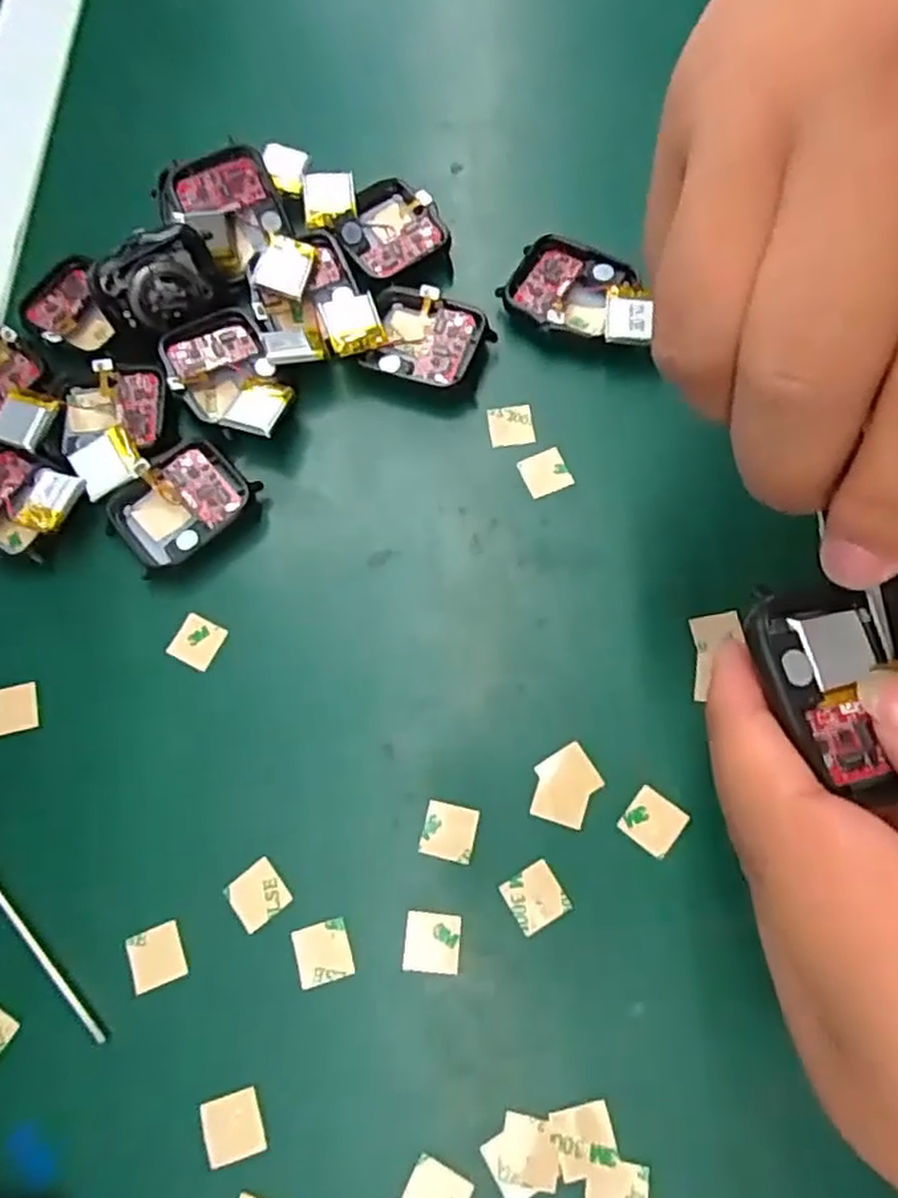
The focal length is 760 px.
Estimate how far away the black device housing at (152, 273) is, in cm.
27.1
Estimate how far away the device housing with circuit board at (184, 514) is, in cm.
26.1
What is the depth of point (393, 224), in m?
0.287
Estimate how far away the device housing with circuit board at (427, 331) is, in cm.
27.6
